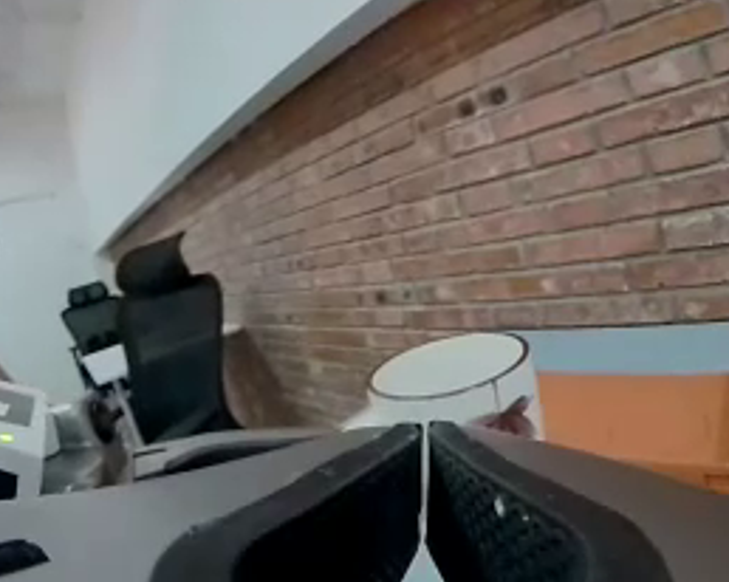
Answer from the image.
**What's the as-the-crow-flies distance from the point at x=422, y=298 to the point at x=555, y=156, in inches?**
17.7in

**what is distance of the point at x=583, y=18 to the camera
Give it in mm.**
509mm

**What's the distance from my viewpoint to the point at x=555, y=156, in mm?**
628mm

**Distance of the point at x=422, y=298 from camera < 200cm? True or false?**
true

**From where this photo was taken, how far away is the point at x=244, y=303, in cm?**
175.1cm

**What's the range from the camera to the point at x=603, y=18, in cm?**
48.7cm

